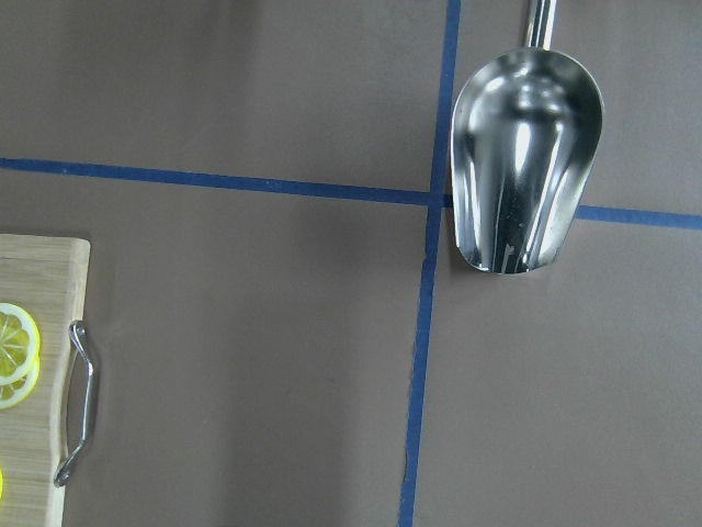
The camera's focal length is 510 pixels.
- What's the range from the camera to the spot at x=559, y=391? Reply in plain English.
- Roughly 35.8 centimeters from the viewpoint.
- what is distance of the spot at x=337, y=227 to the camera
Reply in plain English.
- 37.9 centimeters.
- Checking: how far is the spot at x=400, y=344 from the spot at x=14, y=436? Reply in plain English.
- I get 28.8 centimeters.
